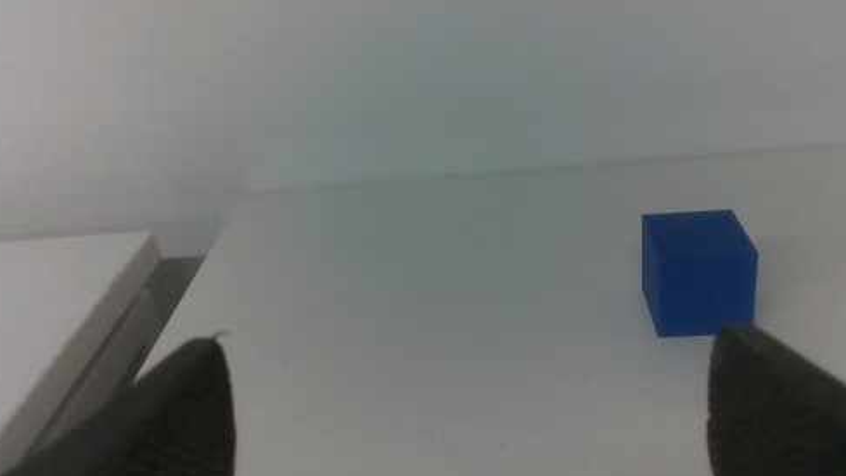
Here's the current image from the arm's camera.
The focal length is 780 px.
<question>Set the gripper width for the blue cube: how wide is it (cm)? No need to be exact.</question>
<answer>6 cm</answer>
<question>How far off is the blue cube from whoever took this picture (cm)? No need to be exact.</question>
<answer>40 cm</answer>
